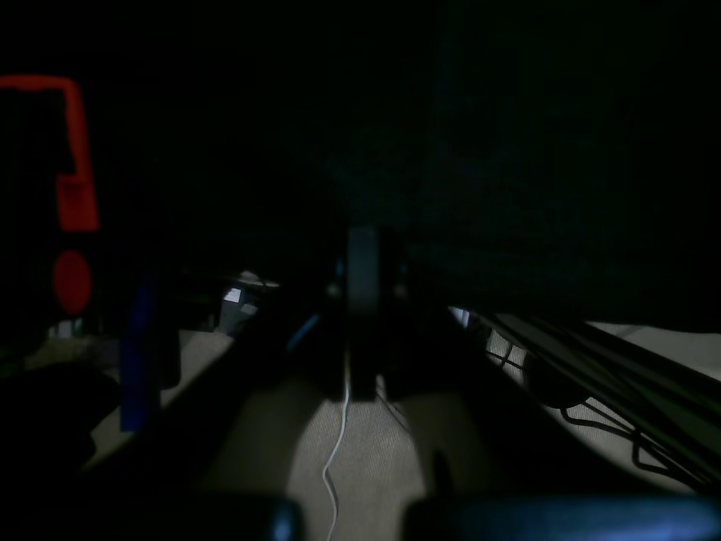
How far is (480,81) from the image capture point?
0.171m

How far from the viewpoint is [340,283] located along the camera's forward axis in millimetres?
91

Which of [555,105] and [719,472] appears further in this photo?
[719,472]

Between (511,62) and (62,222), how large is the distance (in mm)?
188

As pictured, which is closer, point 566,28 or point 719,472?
point 566,28

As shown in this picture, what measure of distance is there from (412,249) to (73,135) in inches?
5.45

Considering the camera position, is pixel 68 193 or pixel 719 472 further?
pixel 719 472

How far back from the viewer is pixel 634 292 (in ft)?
0.647

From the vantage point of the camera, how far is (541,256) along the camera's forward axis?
0.188 metres

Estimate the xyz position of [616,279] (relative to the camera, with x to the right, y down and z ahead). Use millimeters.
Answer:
(122, 4, 194)

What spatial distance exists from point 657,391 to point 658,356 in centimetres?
4.8

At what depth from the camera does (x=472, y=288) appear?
18.6 cm

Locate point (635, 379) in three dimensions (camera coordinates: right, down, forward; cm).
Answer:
(27.0, 10.6, 39.7)

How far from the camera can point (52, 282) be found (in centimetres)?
13.1

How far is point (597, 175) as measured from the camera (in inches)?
7.25

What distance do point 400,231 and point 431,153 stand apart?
0.116 feet

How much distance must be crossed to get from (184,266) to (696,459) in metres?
0.413

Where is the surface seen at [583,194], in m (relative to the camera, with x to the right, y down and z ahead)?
(0.101, -0.034, 0.185)

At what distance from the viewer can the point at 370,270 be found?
3.77 inches

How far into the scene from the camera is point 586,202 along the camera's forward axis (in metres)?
0.186

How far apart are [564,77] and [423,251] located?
95mm
